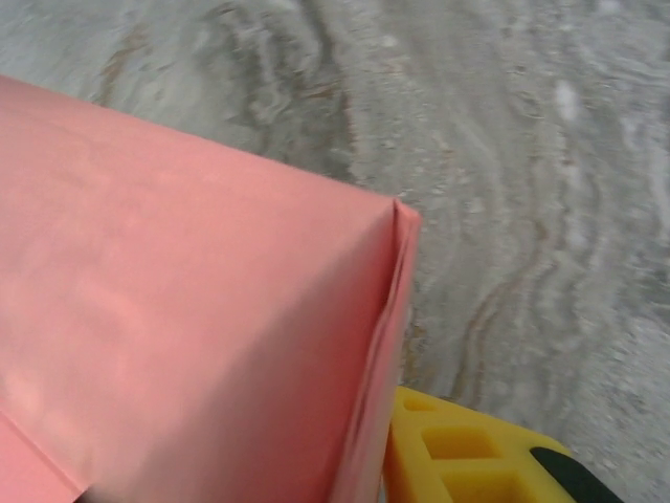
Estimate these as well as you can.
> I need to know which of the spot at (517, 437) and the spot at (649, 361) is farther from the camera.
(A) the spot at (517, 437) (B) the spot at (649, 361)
(B) the spot at (649, 361)
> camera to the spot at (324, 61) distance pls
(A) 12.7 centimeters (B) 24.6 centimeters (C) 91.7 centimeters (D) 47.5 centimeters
(B) 24.6 centimeters
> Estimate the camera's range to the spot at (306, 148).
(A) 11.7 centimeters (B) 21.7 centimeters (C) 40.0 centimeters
(B) 21.7 centimeters
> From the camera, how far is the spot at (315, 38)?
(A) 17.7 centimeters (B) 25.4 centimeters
(B) 25.4 centimeters
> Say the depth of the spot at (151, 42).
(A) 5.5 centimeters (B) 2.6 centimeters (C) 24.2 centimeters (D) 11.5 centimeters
(C) 24.2 centimeters
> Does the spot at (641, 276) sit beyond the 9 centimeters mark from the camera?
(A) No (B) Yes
(B) Yes
